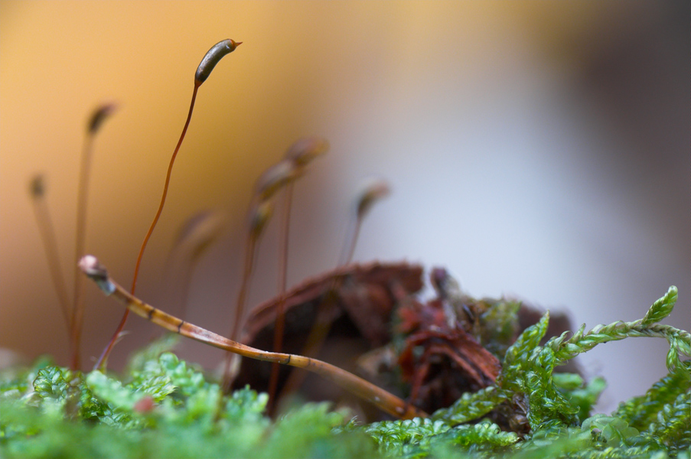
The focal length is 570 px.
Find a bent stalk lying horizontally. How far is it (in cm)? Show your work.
Location: (250, 353)
Opposite edges: (79, 264), (425, 414)
Size in pixels = √((425 - 79)² + (414 - 264)²) = 377 px
Actual size ≈ 1.6 cm
Depth = focal length · actual size / size in pixels = 570 · 1.6 / 377 = 2.4 cm
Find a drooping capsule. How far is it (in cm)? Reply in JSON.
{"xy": [213, 59], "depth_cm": 2.4}
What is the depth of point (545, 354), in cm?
2.5
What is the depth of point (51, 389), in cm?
2.6
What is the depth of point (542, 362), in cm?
2.5
